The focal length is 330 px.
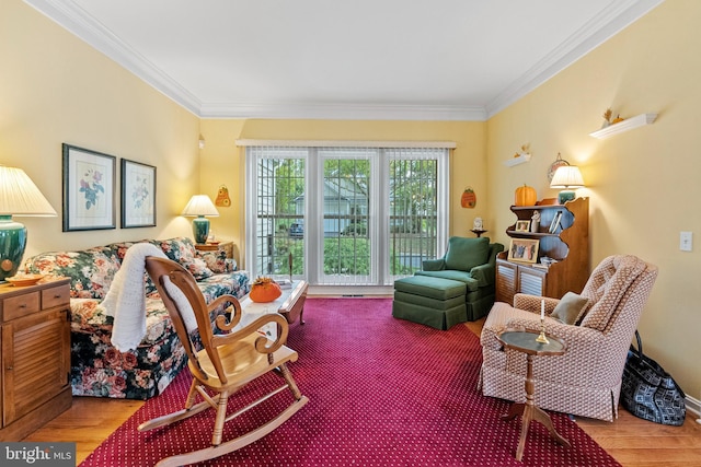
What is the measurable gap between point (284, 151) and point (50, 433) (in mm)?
3853

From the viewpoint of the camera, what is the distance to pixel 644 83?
2.35 metres

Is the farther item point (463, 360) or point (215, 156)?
point (215, 156)

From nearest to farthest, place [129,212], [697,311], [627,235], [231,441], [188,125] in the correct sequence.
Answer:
[231,441]
[697,311]
[627,235]
[129,212]
[188,125]

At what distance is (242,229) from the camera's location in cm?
491

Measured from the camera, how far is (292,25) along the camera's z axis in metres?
2.81

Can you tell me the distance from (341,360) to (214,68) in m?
3.34

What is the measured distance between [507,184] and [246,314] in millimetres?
3608

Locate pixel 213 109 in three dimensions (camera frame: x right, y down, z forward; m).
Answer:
(-1.99, -1.79, 4.79)

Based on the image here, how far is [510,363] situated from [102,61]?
13.6 feet

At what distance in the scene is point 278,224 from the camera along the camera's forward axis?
4957 millimetres

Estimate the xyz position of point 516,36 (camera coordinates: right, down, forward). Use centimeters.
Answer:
(149, -177, 296)

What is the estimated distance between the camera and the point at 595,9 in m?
2.56

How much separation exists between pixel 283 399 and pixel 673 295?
2647 mm

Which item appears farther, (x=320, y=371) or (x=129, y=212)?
(x=129, y=212)

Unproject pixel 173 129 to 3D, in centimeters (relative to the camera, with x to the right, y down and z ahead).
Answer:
(-224, -132, 418)

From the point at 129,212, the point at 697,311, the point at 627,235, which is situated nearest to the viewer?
the point at 697,311

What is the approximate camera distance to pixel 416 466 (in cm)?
162

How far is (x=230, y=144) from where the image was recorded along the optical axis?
488cm

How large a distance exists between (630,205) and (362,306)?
9.75 feet

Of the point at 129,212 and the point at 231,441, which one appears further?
the point at 129,212

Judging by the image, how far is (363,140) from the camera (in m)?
4.83

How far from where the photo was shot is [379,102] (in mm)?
4637
